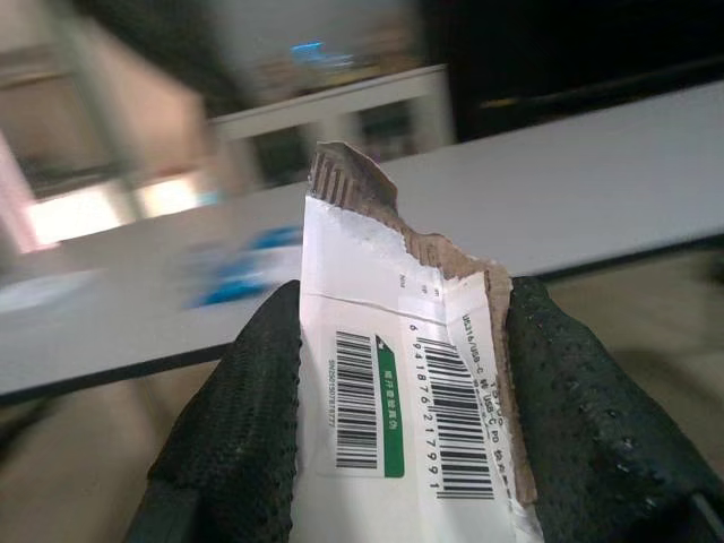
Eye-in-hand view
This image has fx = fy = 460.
The spot at (179, 352) and the spot at (492, 494) differ in depth, and the closer of them is the spot at (492, 494).
From where the picture was taken, the spot at (396, 307) is about 106 millimetres away.
Looking at the spot at (355, 363) and the spot at (430, 308), the camera sits closer to the spot at (355, 363).
The scene depth at the spot at (310, 424) is 79 millimetres.
The z-distance from the camera to the spot at (518, 487) is 78 millimetres.
